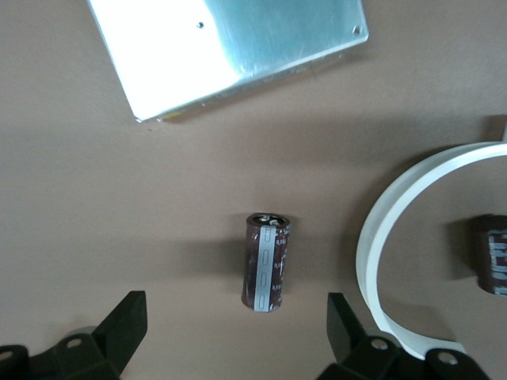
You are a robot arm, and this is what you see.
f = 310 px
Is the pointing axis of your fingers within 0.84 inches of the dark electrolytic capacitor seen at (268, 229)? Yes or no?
no
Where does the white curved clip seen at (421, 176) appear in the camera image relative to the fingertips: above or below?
above
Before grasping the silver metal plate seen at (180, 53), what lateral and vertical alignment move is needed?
left 1.1 inches, up 5.3 inches
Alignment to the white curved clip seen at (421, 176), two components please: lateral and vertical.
right 4.4 inches, up 2.8 inches
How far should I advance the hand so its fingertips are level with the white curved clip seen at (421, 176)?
1.1 inches
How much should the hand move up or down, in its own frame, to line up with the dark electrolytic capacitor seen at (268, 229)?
up 1.4 inches
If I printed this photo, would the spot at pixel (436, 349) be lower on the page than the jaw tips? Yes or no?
yes
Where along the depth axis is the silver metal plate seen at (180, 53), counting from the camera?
6.2 inches
